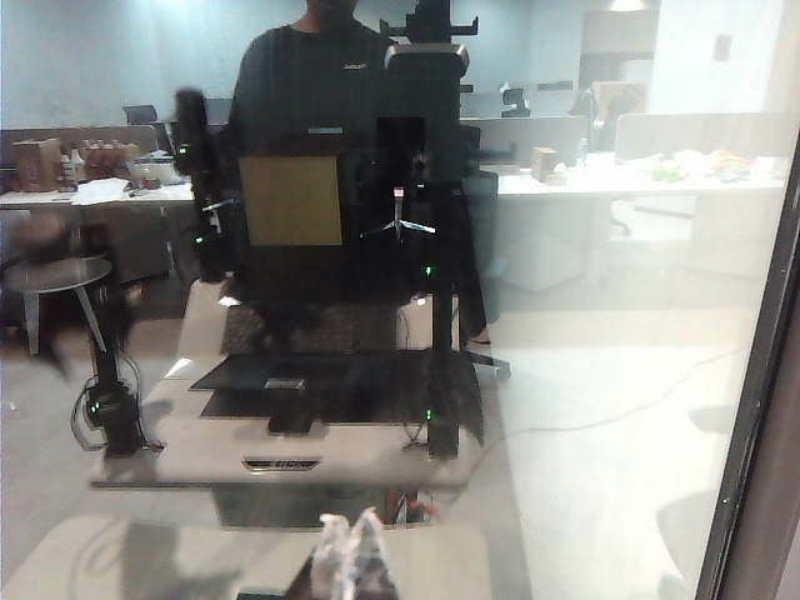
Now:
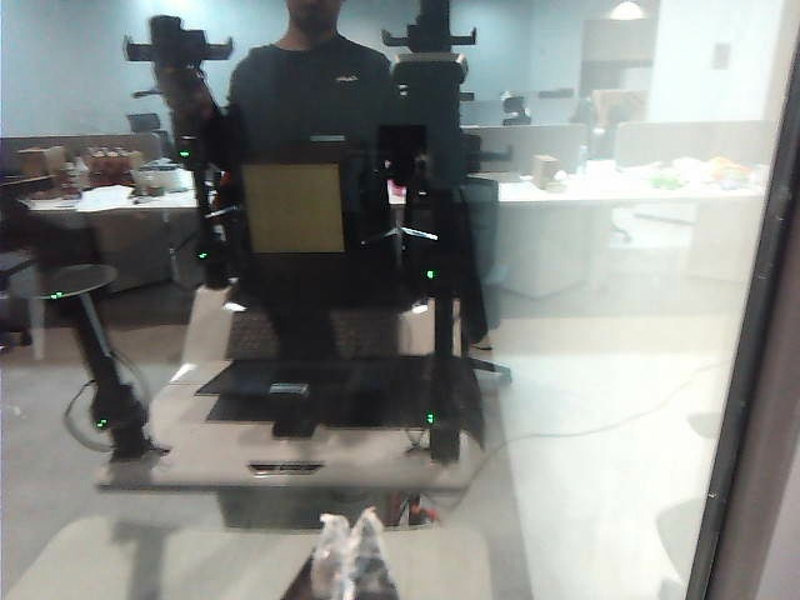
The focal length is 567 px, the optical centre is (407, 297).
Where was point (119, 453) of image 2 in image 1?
[112, 449]
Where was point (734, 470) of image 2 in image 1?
[748, 472]
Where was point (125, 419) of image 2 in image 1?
[119, 414]
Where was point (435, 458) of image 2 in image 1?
[434, 454]
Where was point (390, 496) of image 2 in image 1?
[388, 492]
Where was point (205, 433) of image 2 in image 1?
[200, 429]
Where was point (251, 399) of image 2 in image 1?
[247, 394]
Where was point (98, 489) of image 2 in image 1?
[90, 486]
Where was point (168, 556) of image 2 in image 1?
[162, 555]
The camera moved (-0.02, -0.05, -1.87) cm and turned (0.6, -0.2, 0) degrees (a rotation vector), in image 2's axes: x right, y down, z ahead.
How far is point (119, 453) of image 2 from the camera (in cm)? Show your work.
In image 1: (112, 449)
Lens distortion: small
Corrected for the turn = (112, 449) rotated by (-0.6, 0.2, 0) degrees = (114, 455)
Parallax in x = 114 − 119 = -5 px, too small to triangulate
Depth by eye ≈ 110.8 cm
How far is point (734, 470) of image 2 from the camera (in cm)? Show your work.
In image 1: (748, 472)
Lens distortion: small
Corrected for the turn = (748, 472) rotated by (-0.6, 0.2, 0) degrees = (752, 479)
Parallax in x = 752 − 734 = 18 px
Pixels from centre = 752 − 407 = 345 px
Depth = (focal length × move right − pixels from centre × move ahead) ÷ parallax = (567 × (-0.02) − 345 × (-1.87)) ÷ 18 = (-11.34 − (-645.15)) ÷ 18 = 633.81 ÷ 18 = 35.2 cm
